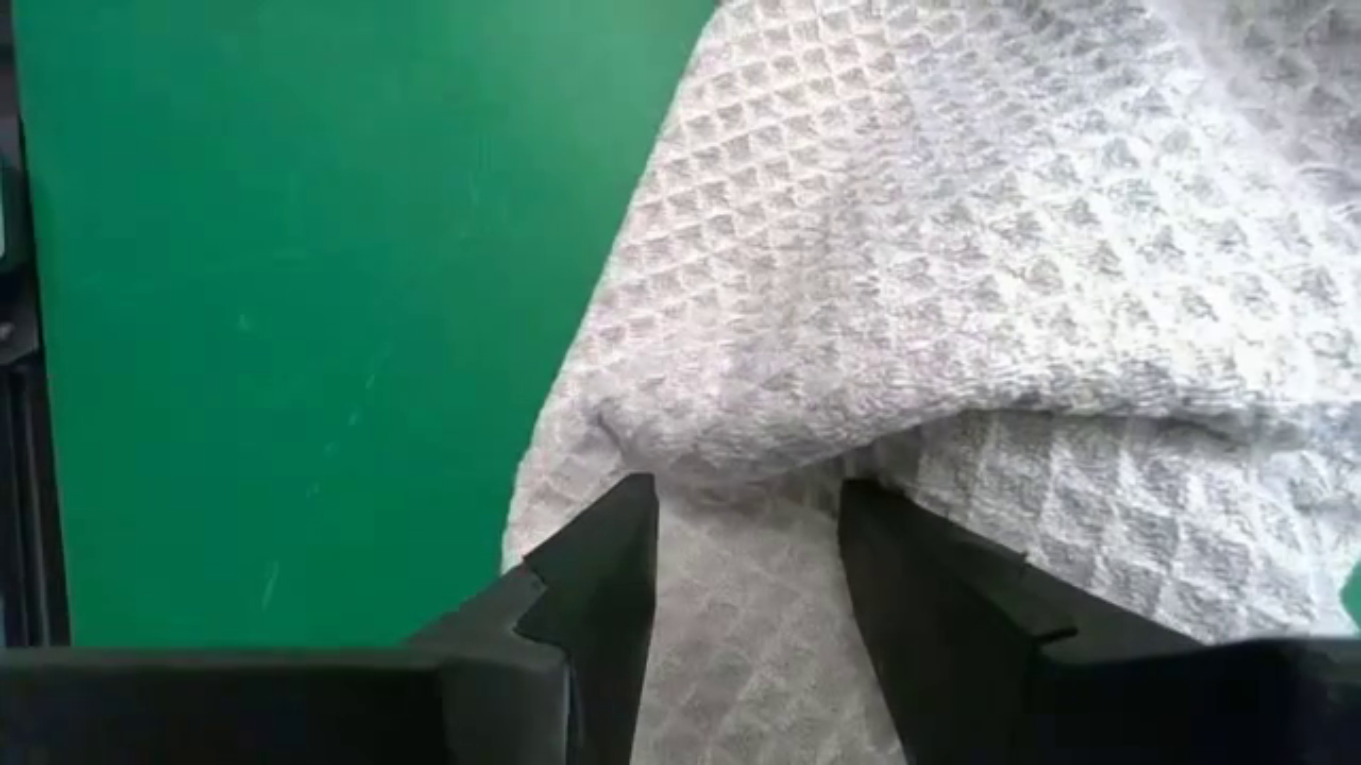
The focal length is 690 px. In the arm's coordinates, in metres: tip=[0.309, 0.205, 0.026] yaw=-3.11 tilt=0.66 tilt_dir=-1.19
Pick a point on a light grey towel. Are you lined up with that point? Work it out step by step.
Light grey towel: pixel (1021, 277)
Going straight down, the gripper lands at: (757, 505)
Error right in the image ≈ 0.041 m
Error up in the image ≈ 0.030 m
Image right, in the arm's axes = (cos(yaw), sin(yaw)) = (cos(-3.11), sin(-3.11)) = (-1.000, -0.032)
Image up, in the arm's axes = (-sin(yaw), cos(yaw)) = (0.032, -1.000)
Move = error right * image right + error up * image up = 0.041 * (-1.000, -0.032) + 0.030 * (0.032, -1.000) = (-0.040, -0.031) m
Target = tip + move = (0.309, 0.205) + (-0.040, -0.031) = (0.269, 0.174) m
Length of the move = sqrt((-0.040)^2 + (-0.031)^2) = 0.051 m
Lined up (within 0.02 m)? 0.051 >= 0.02, so no
